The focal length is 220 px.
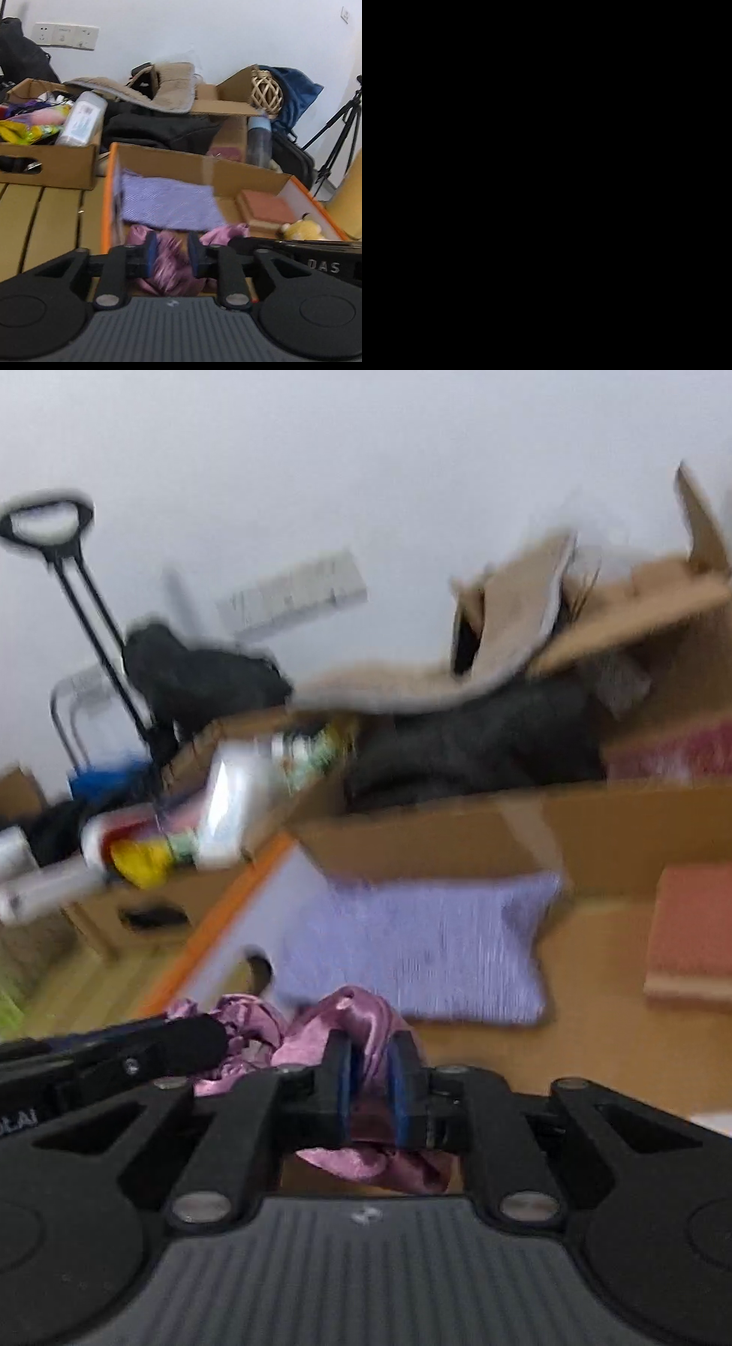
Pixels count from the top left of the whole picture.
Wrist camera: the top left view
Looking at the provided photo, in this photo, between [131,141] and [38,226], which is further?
[131,141]

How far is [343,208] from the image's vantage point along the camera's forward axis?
41.9 centimetres

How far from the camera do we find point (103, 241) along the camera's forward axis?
5.78 inches

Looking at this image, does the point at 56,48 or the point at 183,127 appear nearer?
the point at 183,127

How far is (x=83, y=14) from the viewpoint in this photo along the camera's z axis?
0.562m

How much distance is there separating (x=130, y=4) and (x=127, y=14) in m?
0.038

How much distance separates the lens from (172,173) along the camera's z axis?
12.81 inches

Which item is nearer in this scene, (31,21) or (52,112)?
(52,112)

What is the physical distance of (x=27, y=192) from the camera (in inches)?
9.73

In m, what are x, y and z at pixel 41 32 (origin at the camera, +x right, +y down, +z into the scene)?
(-0.495, -0.539, 0.544)

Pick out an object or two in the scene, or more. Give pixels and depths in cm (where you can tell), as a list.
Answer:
- pinkish-purple cloth (169, 262)
- slatted wooden tabletop (12, 215): 20.8 cm
- orange-rimmed cardboard box (106, 209): 17.5 cm
- woven rattan ball (267, 97): 76.2 cm
- black tripod (347, 123): 81.7 cm

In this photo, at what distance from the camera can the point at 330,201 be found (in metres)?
0.478

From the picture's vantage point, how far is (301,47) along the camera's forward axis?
2.704ft

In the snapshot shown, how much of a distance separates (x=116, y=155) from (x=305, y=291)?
253mm

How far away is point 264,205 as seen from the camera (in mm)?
339

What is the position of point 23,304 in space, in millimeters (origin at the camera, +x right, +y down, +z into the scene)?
(-45, 36, 45)

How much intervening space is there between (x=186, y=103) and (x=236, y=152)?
0.197 m

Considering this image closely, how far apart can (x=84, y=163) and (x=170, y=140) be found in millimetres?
160
